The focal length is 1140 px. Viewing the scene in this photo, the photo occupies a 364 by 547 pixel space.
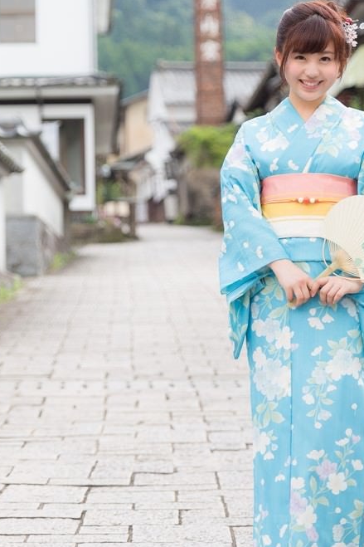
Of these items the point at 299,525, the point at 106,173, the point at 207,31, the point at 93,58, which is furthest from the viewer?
the point at 106,173

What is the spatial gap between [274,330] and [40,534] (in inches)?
59.2

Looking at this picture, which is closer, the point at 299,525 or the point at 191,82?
the point at 299,525

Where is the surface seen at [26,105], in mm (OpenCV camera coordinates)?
(-3527, -3806, 25844)

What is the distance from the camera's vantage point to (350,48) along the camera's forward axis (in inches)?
158

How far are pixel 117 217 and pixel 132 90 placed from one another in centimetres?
3278

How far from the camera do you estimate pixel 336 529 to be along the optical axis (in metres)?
3.70

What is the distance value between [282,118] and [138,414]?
12.8 feet

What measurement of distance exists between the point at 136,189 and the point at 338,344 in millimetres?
67386

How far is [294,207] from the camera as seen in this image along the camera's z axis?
3.85 metres

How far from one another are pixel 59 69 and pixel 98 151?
7612mm

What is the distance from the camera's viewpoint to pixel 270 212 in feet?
12.8

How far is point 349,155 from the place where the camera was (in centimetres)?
387

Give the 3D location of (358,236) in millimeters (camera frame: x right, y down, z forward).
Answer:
(579, -122, 3733)

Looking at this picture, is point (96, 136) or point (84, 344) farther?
point (96, 136)

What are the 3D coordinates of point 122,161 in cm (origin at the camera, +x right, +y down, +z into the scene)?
(-296, -554, 5635)

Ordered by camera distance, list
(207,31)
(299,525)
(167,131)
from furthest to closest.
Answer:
(167,131) → (207,31) → (299,525)

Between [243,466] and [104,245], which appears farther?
[104,245]

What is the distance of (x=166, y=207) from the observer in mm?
56926

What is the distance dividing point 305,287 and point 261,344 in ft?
0.94

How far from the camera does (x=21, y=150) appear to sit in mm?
18862

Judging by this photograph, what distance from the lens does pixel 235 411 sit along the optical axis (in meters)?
7.60

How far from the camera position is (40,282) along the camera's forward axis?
58.9 ft
